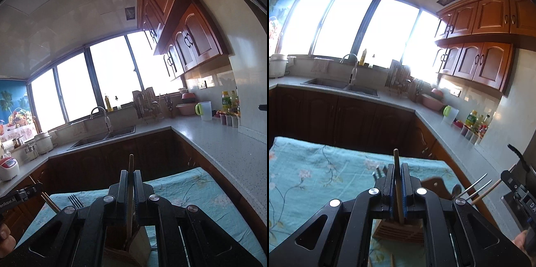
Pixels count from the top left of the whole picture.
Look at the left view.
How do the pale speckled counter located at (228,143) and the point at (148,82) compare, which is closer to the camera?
the pale speckled counter located at (228,143)
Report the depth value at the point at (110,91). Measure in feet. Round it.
6 feet
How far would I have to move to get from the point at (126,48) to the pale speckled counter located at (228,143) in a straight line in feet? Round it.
6 feet
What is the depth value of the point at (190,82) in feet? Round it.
5 feet
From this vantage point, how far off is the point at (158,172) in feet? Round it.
4 feet
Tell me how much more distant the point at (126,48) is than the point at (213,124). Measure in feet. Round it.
3 feet
